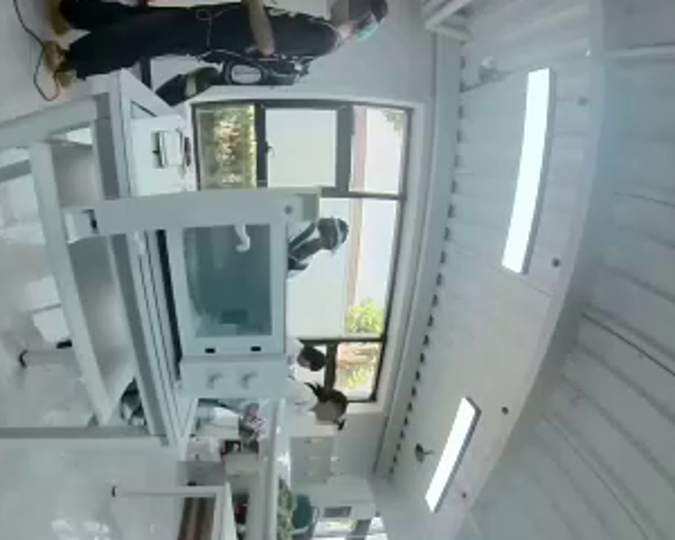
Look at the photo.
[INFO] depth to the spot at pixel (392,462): 3856 millimetres
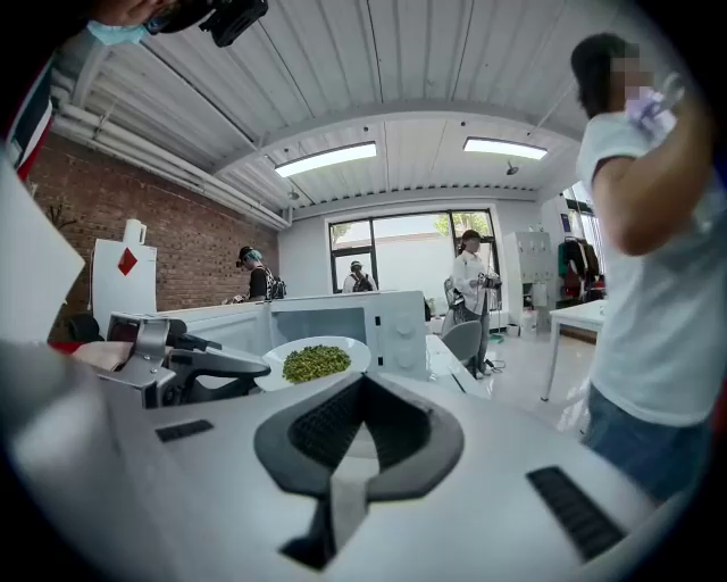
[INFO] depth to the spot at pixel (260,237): 2760 millimetres
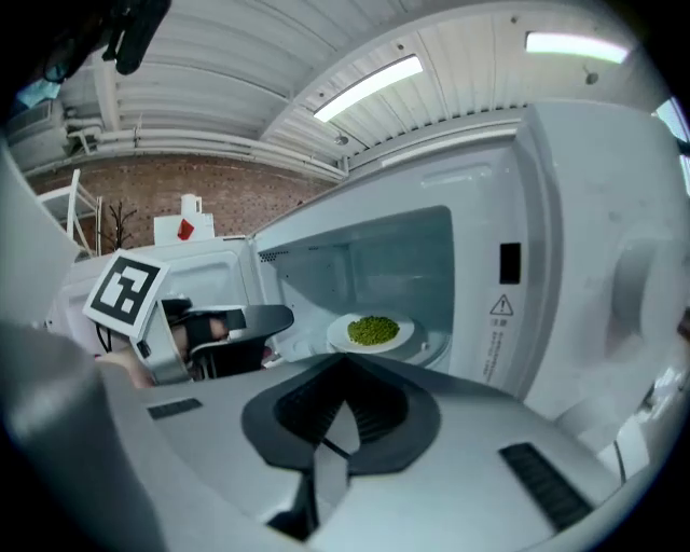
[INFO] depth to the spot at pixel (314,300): 333 millimetres
